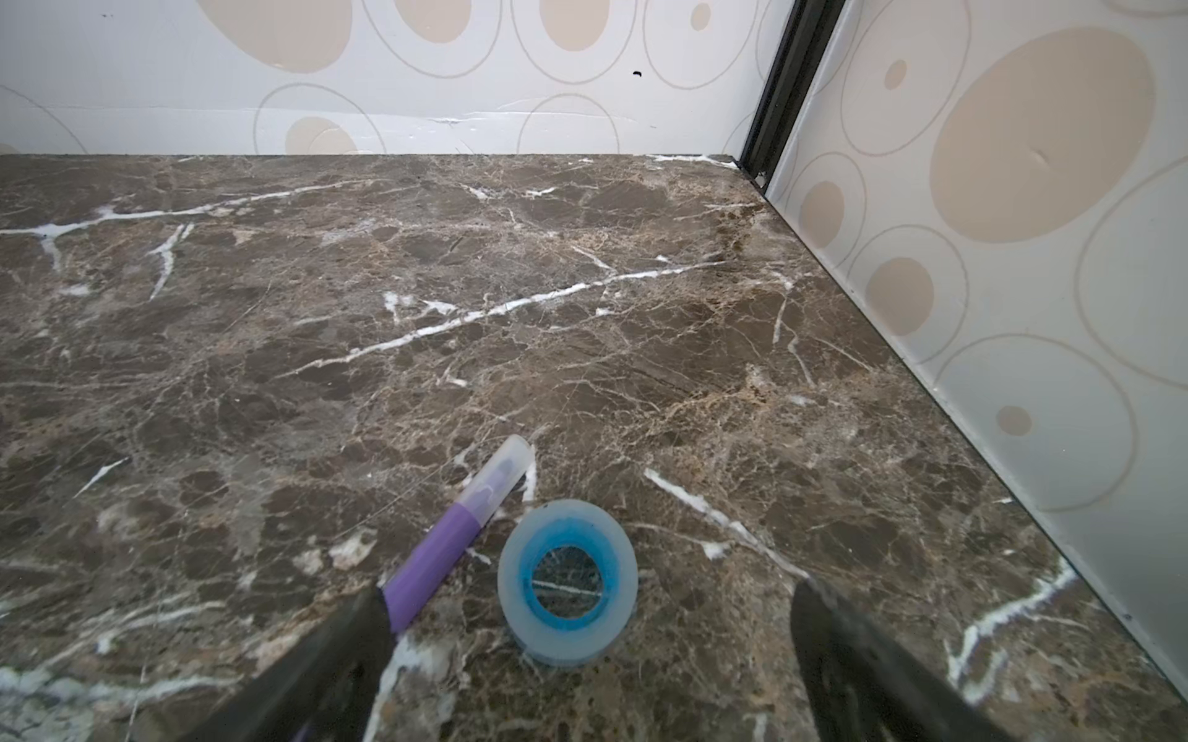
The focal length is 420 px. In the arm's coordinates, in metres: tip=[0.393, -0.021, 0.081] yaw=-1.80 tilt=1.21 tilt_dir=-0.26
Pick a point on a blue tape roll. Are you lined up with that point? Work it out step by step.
Blue tape roll: at (563, 642)
Going straight down, the gripper lands at: (579, 655)
Offset right in the picture ≈ -0.005 m
Offset up in the picture ≈ 0.003 m
Picture right, in the arm's axes = (cos(yaw), sin(yaw)) = (cos(-1.80), sin(-1.80)) = (-0.227, -0.974)
Picture up, in the arm's axes = (-sin(yaw), cos(yaw)) = (0.974, -0.227)
Move = offset right · picture right + offset up · picture up = -0.005 · (-0.227, -0.974) + 0.003 · (0.974, -0.227) = (0.004, 0.004) m
Target = tip + move = (0.393, -0.021) + (0.004, 0.004) = (0.397, -0.017) m
Length of the move = √(0.004² + 0.004²) = 0.006 m
Lined up (within 0.02 m)? 0.006 < 0.02, so yes
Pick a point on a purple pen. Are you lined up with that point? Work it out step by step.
Purple pen: at (410, 588)
Going straight down, the gripper lands at: (579, 655)
Offset right in the picture ≈ -0.058 m
Offset up in the picture ≈ 0.017 m
Picture right, in the arm's axes = (cos(yaw), sin(yaw)) = (cos(-1.80), sin(-1.80)) = (-0.227, -0.974)
Picture up, in the arm's axes = (-sin(yaw), cos(yaw)) = (0.974, -0.227)
Move = offset right · picture right + offset up · picture up = -0.058 · (-0.227, -0.974) + 0.017 · (0.974, -0.227) = (0.030, 0.053) m
Target = tip + move = (0.393, -0.021) + (0.030, 0.053) = (0.423, 0.032) m
Length of the move = √(0.030² + 0.053²) = 0.061 m
Lined up (within 0.02 m)? 0.061 ≥ 0.02, so no
